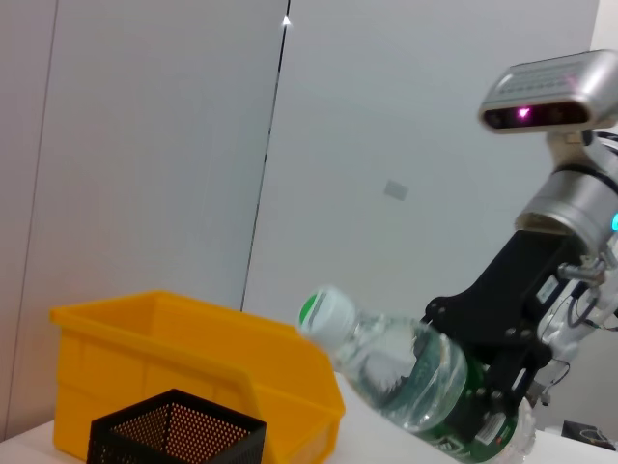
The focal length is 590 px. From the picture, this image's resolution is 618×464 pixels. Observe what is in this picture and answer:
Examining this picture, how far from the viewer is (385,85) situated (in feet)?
2.626

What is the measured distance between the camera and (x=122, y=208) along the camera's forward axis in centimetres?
59.1

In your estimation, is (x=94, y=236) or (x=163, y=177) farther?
(x=163, y=177)

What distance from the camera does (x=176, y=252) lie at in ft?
2.278

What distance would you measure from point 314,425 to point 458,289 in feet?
1.225

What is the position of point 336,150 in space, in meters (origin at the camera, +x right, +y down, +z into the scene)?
(0.048, -0.118, 0.826)

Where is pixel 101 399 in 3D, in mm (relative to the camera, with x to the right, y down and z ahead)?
(-156, 129, 461)

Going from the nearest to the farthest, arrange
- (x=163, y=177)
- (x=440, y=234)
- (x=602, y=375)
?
(x=163, y=177) < (x=440, y=234) < (x=602, y=375)

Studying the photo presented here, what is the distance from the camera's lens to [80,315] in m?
0.488

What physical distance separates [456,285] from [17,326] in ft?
1.728

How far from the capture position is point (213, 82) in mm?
701

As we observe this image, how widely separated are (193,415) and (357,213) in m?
0.493

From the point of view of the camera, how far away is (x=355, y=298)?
829mm

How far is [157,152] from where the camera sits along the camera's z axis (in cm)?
62.7

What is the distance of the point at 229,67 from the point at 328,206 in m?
0.235

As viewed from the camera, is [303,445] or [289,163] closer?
[303,445]

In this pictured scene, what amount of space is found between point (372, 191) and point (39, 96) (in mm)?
460

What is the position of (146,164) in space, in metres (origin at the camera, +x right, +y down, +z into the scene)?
(-0.162, -0.072, 0.612)

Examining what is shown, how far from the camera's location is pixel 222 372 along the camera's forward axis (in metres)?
0.411

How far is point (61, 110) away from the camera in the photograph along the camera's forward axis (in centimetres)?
49.8

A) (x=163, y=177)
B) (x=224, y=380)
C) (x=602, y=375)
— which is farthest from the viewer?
(x=602, y=375)

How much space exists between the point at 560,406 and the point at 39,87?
7.648 ft

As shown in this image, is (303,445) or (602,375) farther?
(602,375)
